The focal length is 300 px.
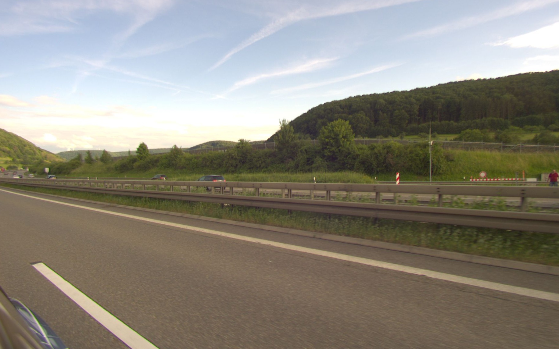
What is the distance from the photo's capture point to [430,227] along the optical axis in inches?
256

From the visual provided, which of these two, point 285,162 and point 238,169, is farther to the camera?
point 238,169

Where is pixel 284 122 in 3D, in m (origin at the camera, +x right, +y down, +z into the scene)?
(1.05, -9.96, 59.95)

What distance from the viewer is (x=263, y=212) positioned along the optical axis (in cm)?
910

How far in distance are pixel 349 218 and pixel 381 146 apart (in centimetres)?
4139

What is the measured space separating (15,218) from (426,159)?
44031 mm

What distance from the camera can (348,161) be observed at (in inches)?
1898

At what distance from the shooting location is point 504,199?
586cm

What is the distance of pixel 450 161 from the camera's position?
4418cm

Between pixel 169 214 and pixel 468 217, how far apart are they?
970 cm

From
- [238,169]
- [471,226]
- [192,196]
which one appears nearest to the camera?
[471,226]

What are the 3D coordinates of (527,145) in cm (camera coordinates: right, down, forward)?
(3880, -437, 4759)

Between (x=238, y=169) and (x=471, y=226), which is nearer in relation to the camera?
(x=471, y=226)

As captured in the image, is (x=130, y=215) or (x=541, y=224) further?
(x=130, y=215)

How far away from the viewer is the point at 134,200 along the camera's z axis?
50.5 ft

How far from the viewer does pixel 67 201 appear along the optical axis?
19251 millimetres

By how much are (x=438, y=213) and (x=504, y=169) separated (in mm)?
44979

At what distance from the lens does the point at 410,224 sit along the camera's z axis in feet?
21.4

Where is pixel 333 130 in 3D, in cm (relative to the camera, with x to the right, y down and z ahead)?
(926, -727, 5177)

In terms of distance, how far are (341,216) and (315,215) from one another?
2.47 ft

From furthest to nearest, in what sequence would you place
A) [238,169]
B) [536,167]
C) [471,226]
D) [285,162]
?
[238,169] → [285,162] → [536,167] → [471,226]

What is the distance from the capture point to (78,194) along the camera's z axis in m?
20.8

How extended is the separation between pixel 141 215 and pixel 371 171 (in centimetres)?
4044
